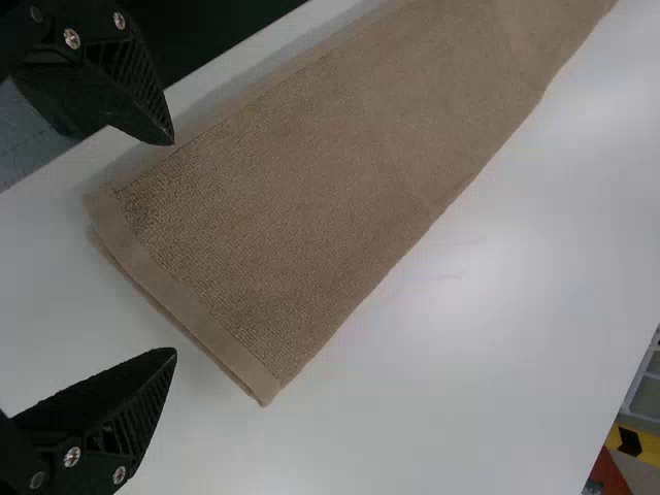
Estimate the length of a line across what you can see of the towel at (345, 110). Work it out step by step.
Real size ≈ 18.7 cm
Edges: (283, 51), (446, 208)
Size in the image = √((446 - 283)² + (208 - 51)²) = 226 px
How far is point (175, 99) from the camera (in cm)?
25.5
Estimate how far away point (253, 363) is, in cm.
27.3
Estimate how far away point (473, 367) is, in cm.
38.1
